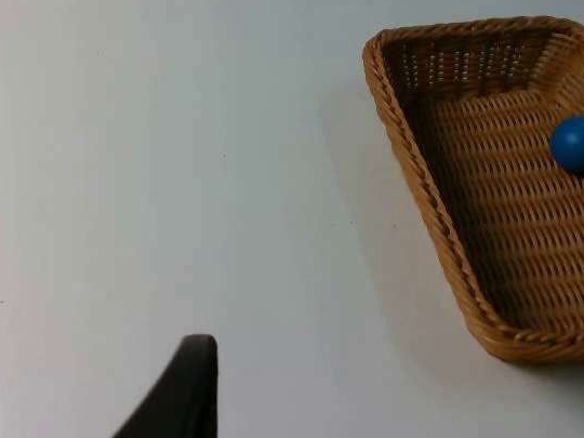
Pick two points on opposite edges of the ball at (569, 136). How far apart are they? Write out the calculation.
Actual size ≈ 4.3 cm
Opposite edges: (569, 117), (569, 172)
Apparent size = 172 − 117 = 55 px
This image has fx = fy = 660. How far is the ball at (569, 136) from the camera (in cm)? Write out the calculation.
Depth = focal length × actual size / apparent size = 660 × 4.3 / 55 = 51.6 cm
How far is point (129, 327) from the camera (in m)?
0.44
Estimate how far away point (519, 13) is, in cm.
68.3
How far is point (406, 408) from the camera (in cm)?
40.8
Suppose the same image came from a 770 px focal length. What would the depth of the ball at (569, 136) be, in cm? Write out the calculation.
Depth = focal length × actual size / apparent size = 770 × 4.3 / 55 = 60.2 cm
